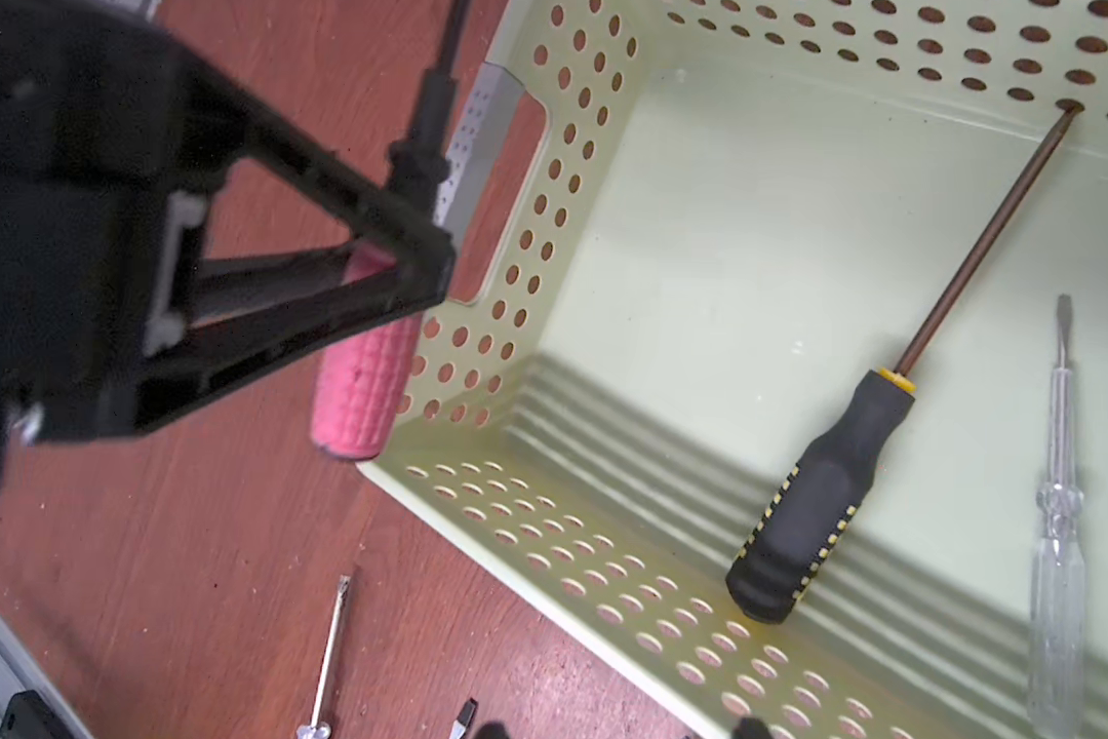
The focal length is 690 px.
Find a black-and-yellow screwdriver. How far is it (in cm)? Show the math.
Position in the image: (803, 510)
Edge pixels: (745, 614), (1060, 115)
Size in the image = √((1060 - 745)² + (614 - 115)²) = 590 px
Real size ≈ 18.7 cm
Distance = focal length × real size / size in the image = 690 × 18.7 / 590 = 21.9 cm
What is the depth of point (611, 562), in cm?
25.0
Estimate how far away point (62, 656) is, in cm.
45.1
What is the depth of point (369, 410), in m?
0.18
